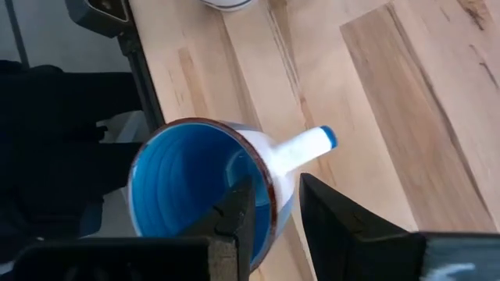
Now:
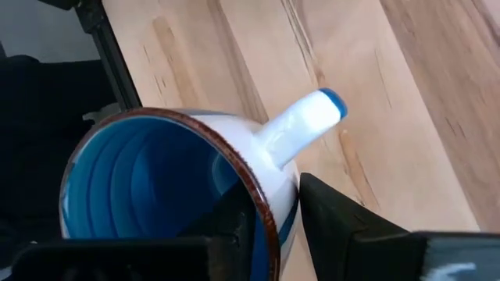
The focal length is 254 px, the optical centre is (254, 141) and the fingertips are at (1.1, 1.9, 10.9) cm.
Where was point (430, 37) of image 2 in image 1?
[382, 79]
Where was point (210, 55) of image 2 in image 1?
[220, 79]
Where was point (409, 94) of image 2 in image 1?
[368, 120]
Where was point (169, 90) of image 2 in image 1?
[185, 104]
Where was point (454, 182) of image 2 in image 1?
[398, 186]
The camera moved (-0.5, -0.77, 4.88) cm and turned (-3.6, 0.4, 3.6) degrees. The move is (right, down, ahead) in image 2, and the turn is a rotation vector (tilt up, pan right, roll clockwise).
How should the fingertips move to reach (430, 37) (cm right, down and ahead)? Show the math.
In image 1: (382, 79)
Lens distortion: small
With the camera's turn undone = (382, 79) rotated by (3.6, -0.4, -3.6) degrees = (377, 54)
Parallax in x = 377 − 430 = -53 px
Pixels from centre = 377 − 254 = 123 px
Depth = (focal length × move right − pixels from centre × move ahead) ÷ parallax = (254 × (-0.5) − 123 × 4.88) ÷ (-53) = (-127 − 600.24) ÷ (-53) = -727.24 ÷ (-53) = 13.7 cm
Right of the camera = (x − centre x) × depth ÷ focal length = (430 − 254) × 13.7 ÷ 254 = 9.5 cm
Down from the camera = (y − centre y) × depth ÷ focal length = (37 − 141) × 13.7 ÷ 254 = -5.6 cm
From the fingertips = (right, down, depth) − fingertips = (9.5, -5.6, 13.7) − (1.1, 1.9, 10.9) = (8.4, -7.5, 2.8) cm
Is that point where the fingertips would close? no
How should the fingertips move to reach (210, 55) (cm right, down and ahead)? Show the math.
In image 1: (220, 79)
Lens distortion: small
With the camera's turn undone = (220, 79) rotated by (3.6, -0.4, -3.6) degrees = (213, 64)
Parallax in y = 64 − 55 = 9 px, too small to triangulate
Estimated depth ≈ 18.4 cm
Right of the camera = (x − centre x) × depth ÷ focal length = (210 − 254) × 18.4 ÷ 254 = -3.2 cm
Down from the camera = (y − centre y) × depth ÷ focal length = (55 − 141) × 18.4 ÷ 254 = -6.2 cm
From the fingertips = (right, down, depth) − fingertips = (-3.2, -6.2, 18.4) − (1.1, 1.9, 10.9) = (-4.3, -8.1, 7.5) cm
Is that point where the fingertips would close? no
